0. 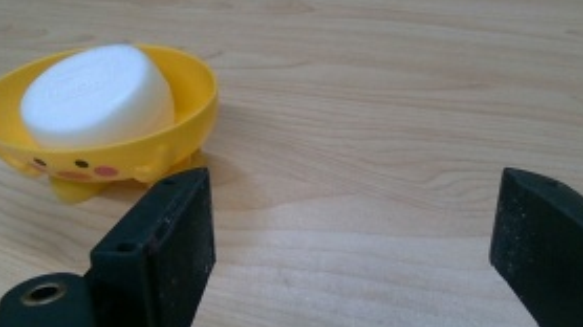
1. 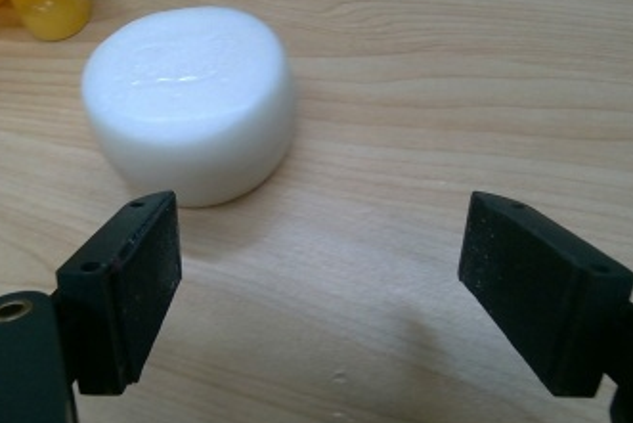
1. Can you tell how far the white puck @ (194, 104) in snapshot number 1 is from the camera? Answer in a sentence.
Seen from the camera, the white puck @ (194, 104) in snapshot number 1 lies at a depth of 11.6 cm.
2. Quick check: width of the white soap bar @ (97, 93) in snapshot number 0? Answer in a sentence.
The white soap bar @ (97, 93) in snapshot number 0 is approximately 6.3 cm in width.
